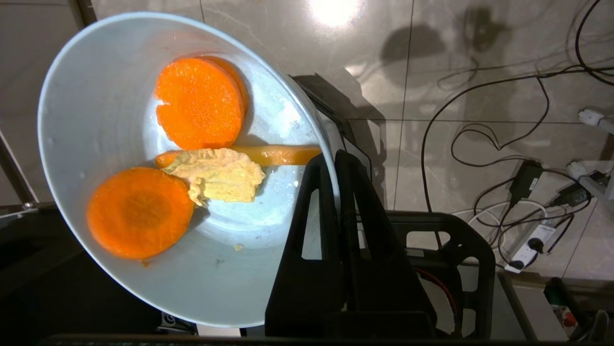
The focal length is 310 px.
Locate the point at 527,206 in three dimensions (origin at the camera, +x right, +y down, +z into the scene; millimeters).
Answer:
(730, 107, 1027)

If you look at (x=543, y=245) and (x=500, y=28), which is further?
(x=543, y=245)

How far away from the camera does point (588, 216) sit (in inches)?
39.72

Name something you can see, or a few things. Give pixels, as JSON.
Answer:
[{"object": "pale scrap", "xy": [218, 175]}, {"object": "light-blue bowl", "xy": [119, 158]}, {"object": "carrot slices", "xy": [199, 103]}]

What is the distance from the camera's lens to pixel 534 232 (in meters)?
1.039

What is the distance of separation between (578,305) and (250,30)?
4.709ft

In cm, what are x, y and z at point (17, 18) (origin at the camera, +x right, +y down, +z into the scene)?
(-72.0, -38.5, 76.1)

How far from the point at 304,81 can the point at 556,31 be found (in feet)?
2.215

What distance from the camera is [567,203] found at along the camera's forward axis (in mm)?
975

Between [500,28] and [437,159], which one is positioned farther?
[437,159]

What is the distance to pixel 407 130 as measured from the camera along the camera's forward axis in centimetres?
98.5

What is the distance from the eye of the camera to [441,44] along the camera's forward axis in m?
0.851

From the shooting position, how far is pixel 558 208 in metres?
1.001

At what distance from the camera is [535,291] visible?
1096 millimetres

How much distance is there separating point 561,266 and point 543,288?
0.337 feet

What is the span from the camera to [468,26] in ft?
2.684

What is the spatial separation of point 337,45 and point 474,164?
1.879 feet
